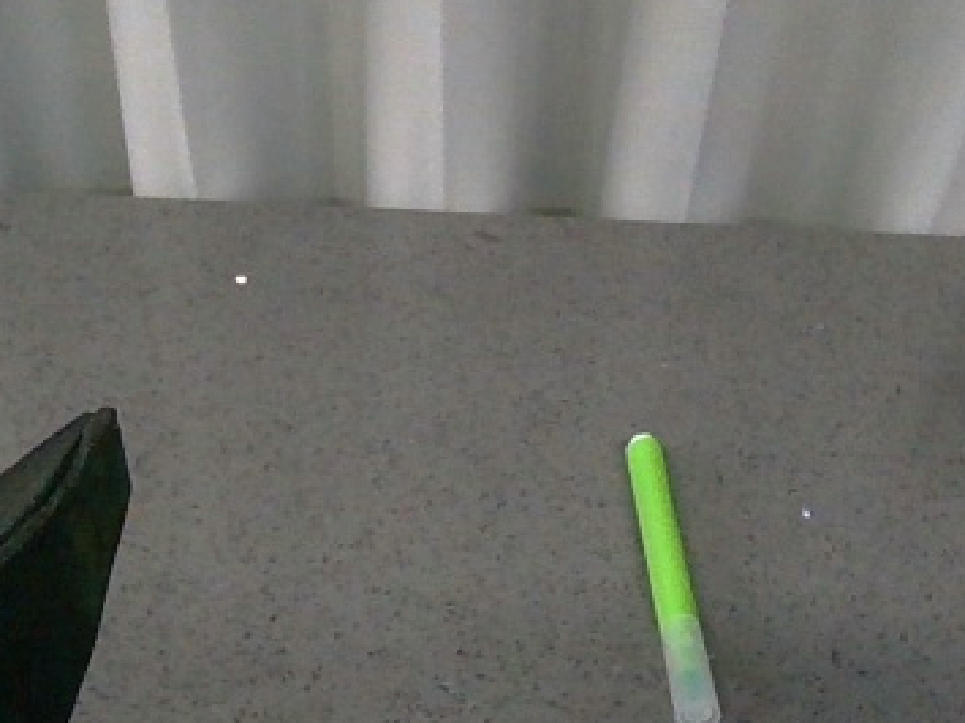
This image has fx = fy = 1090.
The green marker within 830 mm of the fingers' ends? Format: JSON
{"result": true}
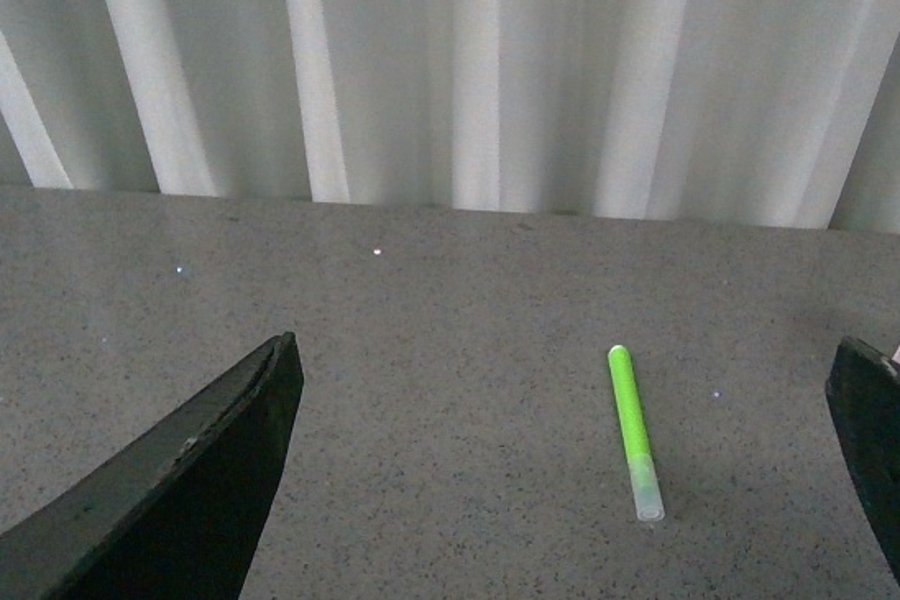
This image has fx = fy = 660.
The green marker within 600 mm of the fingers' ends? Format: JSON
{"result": true}
